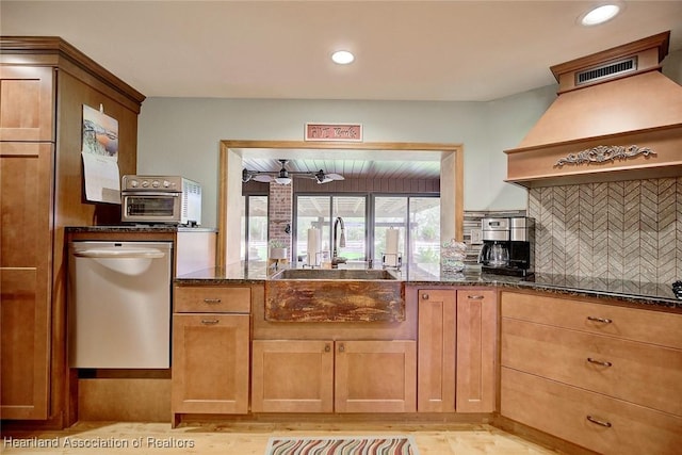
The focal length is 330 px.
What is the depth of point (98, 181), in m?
2.20
